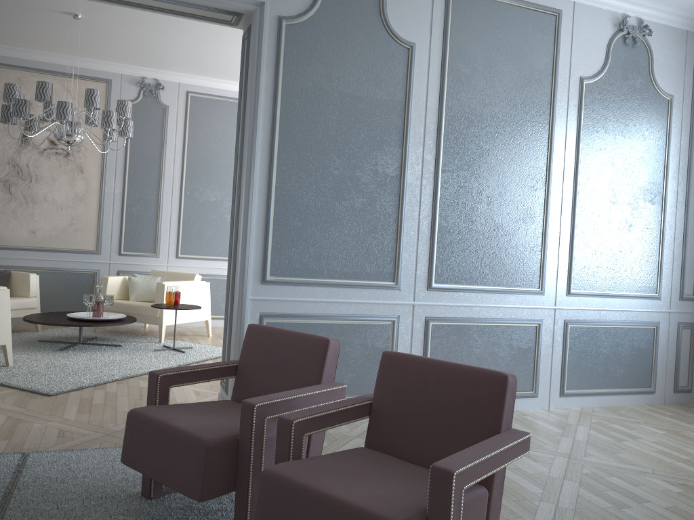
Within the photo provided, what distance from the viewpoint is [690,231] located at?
14.2ft

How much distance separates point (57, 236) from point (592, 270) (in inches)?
200

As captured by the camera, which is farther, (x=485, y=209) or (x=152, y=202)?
(x=152, y=202)

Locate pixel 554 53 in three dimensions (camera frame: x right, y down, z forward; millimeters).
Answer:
(1334, -1258, 3860)

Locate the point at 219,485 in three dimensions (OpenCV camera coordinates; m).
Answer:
(-0.38, 0.71, 1.81)

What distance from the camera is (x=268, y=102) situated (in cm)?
321

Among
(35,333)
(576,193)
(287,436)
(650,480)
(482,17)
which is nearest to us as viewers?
(287,436)

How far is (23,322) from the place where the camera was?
6.07m

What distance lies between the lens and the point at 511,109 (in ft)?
12.3

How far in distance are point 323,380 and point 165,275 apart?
4.34 metres

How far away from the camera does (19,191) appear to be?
6.03m

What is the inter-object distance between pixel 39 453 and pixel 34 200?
13.9 ft

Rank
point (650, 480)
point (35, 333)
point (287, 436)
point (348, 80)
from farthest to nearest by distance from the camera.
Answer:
point (35, 333)
point (348, 80)
point (650, 480)
point (287, 436)

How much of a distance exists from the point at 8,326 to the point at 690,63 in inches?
201

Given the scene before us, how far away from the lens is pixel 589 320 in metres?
4.01

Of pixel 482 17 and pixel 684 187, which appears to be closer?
pixel 482 17

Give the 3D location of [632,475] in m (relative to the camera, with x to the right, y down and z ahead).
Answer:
(1.31, 1.04, 2.75)

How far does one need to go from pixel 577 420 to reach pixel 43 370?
3486 millimetres

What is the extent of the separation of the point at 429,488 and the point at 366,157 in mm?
2295

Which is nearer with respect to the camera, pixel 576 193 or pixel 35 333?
pixel 576 193

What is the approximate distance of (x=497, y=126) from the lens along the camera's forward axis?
12.2 feet

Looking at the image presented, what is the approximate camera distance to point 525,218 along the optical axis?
3.81 m

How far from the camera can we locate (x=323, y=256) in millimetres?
3341
